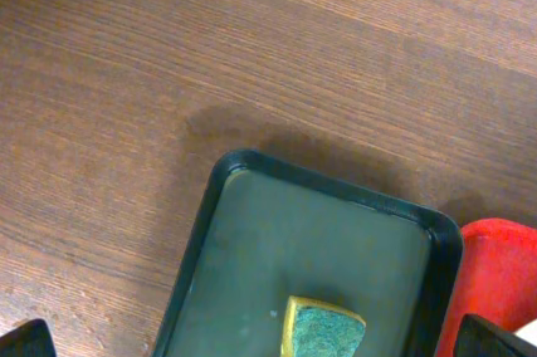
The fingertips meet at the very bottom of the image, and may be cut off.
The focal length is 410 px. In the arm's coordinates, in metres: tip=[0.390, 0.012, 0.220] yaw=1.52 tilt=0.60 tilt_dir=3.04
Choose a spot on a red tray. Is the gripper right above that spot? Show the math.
Red tray: pixel (531, 274)
Where the gripper would land: (246, 280)
Gap right in the image ~ 0.233 m
Gap up in the image ~ 0.005 m
Image right, in the arm's axes = (cos(yaw), sin(yaw)) = (cos(1.52), sin(1.52)) = (0.051, 0.999)
Image up, in the arm's axes = (-sin(yaw), cos(yaw)) = (-0.999, 0.051)
Move = gap right * image right + gap up * image up = 0.233 * (0.051, 0.999) + 0.005 * (-0.999, 0.051) = (0.007, 0.233) m
New position = tip + move = (0.390, 0.012) + (0.007, 0.233) = (0.397, 0.245) m
Distance to move = sqrt(0.007**2 + 0.233**2) = 0.233 m
Lined up (within 0.02 m)? 0.233 >= 0.02, so no
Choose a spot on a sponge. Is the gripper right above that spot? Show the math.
Sponge: pixel (325, 328)
Where the gripper would land: (246, 280)
Gap right in the image ~ 0.058 m
Gap up in the image ~ -0.032 m
Image right, in the arm's axes = (cos(yaw), sin(yaw)) = (cos(1.52), sin(1.52)) = (0.051, 0.999)
Image up, in the arm's axes = (-sin(yaw), cos(yaw)) = (-0.999, 0.051)
Move = gap right * image right + gap up * image up = 0.058 * (0.051, 0.999) + (-0.032) * (-0.999, 0.051) = (0.035, 0.056) m
New position = tip + move = (0.390, 0.012) + (0.035, 0.056) = (0.425, 0.068) m
Distance to move = sqrt(0.035**2 + 0.056**2) = 0.066 m
Lined up (within 0.02 m)? 0.066 >= 0.02, so no
